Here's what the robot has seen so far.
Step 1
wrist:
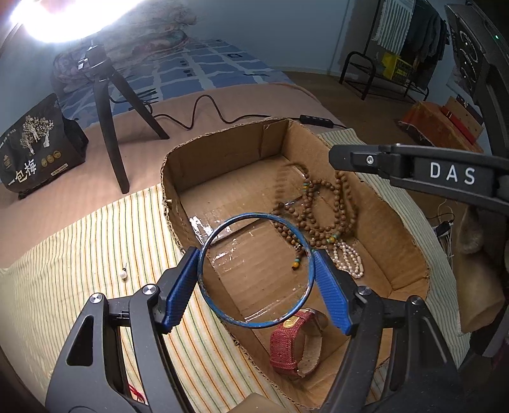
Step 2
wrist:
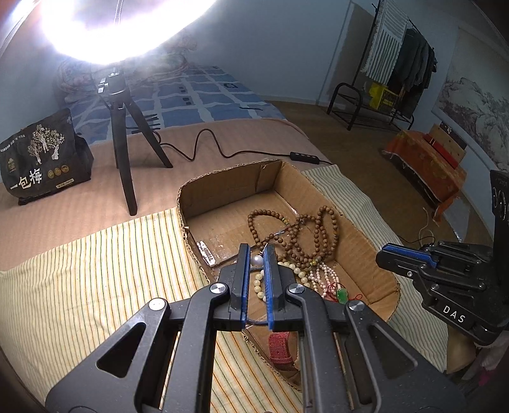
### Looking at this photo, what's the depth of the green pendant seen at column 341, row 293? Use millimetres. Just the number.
212

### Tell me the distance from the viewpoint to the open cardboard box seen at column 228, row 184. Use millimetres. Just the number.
268

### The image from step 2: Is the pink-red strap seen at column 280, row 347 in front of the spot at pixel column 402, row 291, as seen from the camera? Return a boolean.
true

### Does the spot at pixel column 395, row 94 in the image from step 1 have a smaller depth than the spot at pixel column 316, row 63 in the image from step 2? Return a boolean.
false

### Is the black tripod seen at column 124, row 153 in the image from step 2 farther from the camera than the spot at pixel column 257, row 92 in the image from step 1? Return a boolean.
false

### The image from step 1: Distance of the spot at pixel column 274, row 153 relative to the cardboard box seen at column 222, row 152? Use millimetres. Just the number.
80

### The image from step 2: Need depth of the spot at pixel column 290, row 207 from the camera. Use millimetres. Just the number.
306

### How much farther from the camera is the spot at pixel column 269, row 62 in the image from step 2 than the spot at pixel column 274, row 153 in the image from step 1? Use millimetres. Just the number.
1112

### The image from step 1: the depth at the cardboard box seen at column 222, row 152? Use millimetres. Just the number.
223

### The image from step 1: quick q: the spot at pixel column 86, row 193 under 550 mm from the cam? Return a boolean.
true

